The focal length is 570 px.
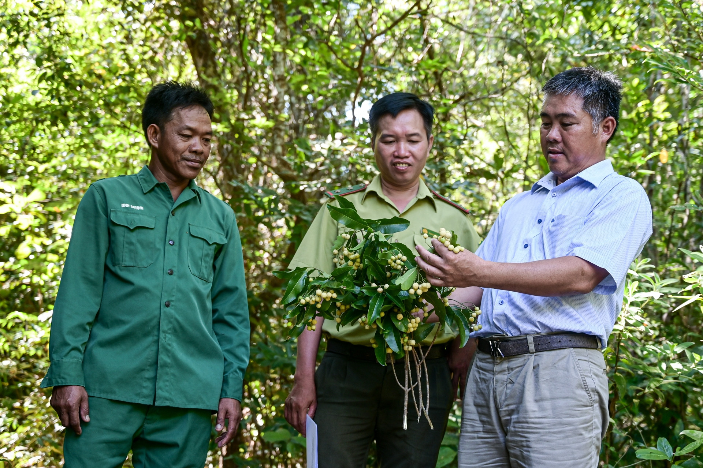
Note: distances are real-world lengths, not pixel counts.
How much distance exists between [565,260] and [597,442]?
0.60 m

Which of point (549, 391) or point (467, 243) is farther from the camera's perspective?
point (467, 243)

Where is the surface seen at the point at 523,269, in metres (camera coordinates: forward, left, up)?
(1.69, -0.51, -0.11)

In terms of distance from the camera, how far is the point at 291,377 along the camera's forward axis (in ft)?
14.2

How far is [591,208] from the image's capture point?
184cm

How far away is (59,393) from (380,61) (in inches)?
151

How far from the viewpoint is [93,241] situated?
6.55 feet

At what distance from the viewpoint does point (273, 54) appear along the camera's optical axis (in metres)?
4.56

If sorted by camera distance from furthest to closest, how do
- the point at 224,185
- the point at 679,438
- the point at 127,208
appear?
the point at 224,185, the point at 679,438, the point at 127,208

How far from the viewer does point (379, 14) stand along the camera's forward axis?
4488 millimetres

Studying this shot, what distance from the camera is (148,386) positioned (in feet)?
6.47

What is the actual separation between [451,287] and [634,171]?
207 centimetres

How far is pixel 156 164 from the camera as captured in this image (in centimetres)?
228

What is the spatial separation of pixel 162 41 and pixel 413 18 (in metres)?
2.22

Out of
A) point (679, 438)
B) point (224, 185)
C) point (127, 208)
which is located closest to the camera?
point (127, 208)

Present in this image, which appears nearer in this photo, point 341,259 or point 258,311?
point 341,259

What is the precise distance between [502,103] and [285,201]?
1.93 meters

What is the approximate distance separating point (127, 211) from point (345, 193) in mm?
878

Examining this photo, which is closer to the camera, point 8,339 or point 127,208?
point 127,208

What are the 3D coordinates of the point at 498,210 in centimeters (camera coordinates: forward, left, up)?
(457, -118, 19)

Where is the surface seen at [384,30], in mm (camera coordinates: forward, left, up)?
(3822, -220, 1367)

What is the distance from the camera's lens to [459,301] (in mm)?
2082

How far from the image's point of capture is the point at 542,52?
4.65 m
